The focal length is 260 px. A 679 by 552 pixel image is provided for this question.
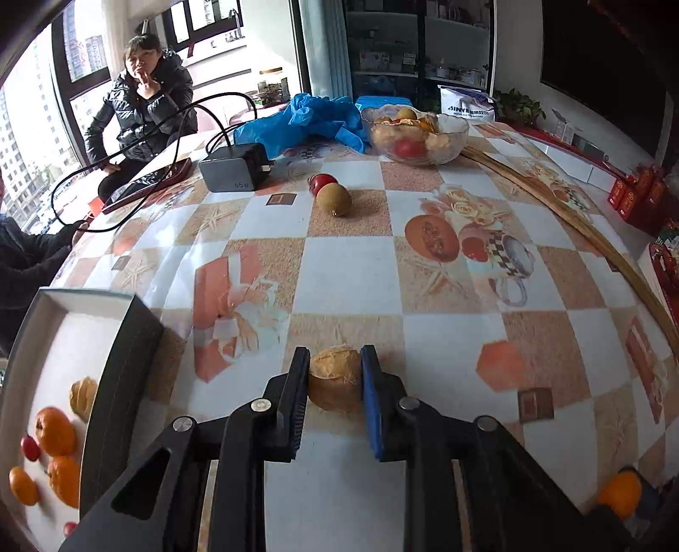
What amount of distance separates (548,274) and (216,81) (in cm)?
176.0

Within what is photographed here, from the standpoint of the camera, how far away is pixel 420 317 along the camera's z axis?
0.460ft

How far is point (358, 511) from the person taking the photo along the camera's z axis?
83mm

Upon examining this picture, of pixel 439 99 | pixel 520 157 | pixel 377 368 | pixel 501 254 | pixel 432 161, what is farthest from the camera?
pixel 439 99

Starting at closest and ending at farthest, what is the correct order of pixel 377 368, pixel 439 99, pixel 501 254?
pixel 377 368 → pixel 501 254 → pixel 439 99

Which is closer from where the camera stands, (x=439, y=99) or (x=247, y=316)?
(x=247, y=316)

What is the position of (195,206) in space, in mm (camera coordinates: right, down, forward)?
(-146, -89, 240)

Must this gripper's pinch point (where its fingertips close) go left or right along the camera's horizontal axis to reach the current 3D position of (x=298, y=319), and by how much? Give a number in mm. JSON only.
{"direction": "left", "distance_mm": 19}

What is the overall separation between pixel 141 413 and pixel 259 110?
1197mm

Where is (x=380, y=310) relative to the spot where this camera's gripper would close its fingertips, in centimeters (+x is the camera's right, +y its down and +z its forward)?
(2.7, -2.3, 1.5)

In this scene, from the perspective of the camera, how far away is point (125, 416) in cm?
10.2

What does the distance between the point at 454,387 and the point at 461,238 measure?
115mm

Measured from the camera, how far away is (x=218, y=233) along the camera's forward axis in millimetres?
203

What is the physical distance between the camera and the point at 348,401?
10.6 cm

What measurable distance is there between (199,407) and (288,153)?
29.7 cm

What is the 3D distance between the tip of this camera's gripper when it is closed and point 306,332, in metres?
0.02

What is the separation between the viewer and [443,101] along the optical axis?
1.12 meters

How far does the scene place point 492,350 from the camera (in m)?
0.12

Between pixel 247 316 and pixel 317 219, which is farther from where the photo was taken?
pixel 317 219

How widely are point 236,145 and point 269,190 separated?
2.84 inches

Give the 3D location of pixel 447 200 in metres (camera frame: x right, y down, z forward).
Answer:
(0.103, -0.081, 0.210)

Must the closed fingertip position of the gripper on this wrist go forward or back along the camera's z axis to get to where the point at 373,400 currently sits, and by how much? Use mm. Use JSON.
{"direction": "back", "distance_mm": 47}

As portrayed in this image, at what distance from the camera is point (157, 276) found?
18.0 centimetres

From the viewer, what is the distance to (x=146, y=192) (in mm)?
287

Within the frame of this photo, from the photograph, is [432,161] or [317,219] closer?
[317,219]

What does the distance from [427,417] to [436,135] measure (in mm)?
253

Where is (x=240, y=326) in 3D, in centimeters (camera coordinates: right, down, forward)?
(-5.4, 2.2, 14.5)
